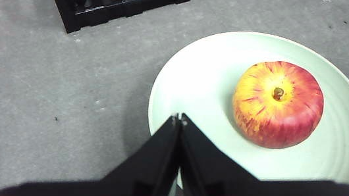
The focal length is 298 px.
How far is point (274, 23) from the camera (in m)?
0.389
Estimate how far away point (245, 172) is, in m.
0.083
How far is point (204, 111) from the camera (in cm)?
29.6
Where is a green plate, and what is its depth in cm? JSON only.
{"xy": [193, 81], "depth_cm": 31.5}
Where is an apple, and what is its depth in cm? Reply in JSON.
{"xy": [278, 103], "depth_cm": 24.5}
